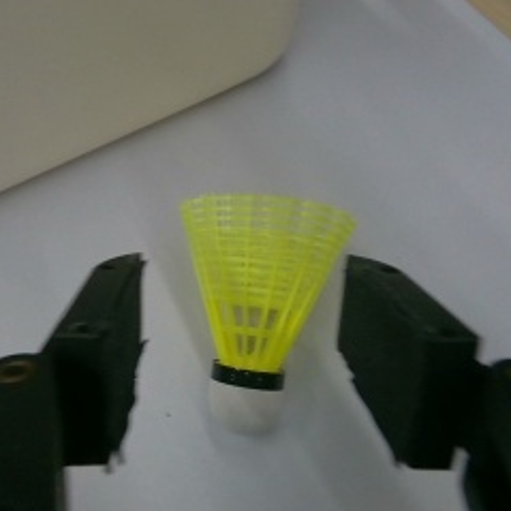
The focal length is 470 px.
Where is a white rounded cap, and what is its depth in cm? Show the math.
Pixel: (244, 409)
Edge pixels: (211, 403), (278, 414)
Size in the image = √((278 − 211)² + (414 − 403)²) = 68 px
Physical size ≈ 2.5 cm
Depth = focal length × physical size ÷ size in the image = 470 × 2.5 ÷ 68 = 17.3 cm
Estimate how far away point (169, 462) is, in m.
0.171
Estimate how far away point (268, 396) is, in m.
0.165
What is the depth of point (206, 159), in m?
0.224
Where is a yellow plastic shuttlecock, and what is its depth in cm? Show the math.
Pixel: (268, 238)
Edge pixels: (268, 195), (268, 428)
Size in the image = 428 − 195 = 233 px
Physical size ≈ 8.5 cm
Depth = focal length × physical size ÷ size in the image = 470 × 8.5 ÷ 233 = 17.1 cm
